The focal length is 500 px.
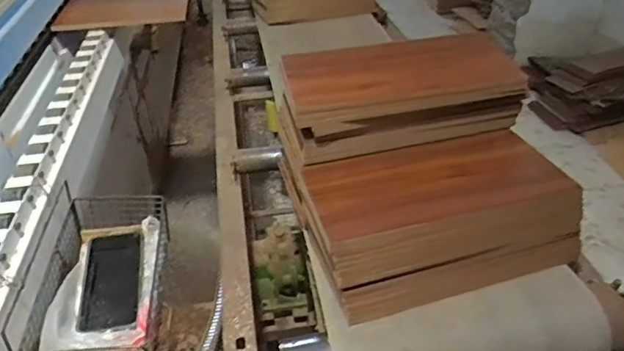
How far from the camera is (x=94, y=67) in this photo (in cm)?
94.8

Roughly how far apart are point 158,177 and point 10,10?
3.679ft

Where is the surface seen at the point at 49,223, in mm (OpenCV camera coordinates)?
(-337, 62, 640)

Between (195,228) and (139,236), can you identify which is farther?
(195,228)

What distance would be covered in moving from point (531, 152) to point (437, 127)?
0.543ft

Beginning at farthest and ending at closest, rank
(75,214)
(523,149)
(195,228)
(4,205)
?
(195,228) → (523,149) → (75,214) → (4,205)

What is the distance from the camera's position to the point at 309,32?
159.5 centimetres

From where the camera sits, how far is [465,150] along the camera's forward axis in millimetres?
899

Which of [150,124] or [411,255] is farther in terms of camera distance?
[150,124]

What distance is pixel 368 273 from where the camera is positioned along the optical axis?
2.370ft

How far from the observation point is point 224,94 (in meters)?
1.455

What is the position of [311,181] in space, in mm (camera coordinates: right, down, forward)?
(-1, 10, 819)

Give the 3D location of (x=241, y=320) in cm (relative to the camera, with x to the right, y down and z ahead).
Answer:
(-11.7, 23.9, 82.2)

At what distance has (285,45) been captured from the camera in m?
1.600

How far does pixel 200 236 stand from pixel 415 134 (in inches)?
49.34

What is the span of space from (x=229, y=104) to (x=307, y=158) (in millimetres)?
631

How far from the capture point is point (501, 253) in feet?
2.540

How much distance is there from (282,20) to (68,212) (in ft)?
3.753

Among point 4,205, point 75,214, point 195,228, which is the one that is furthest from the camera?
point 195,228

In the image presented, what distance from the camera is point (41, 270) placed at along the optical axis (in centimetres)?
59.6

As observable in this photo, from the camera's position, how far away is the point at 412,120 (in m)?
0.876

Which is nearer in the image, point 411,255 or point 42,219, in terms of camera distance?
point 42,219

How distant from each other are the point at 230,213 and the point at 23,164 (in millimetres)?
446
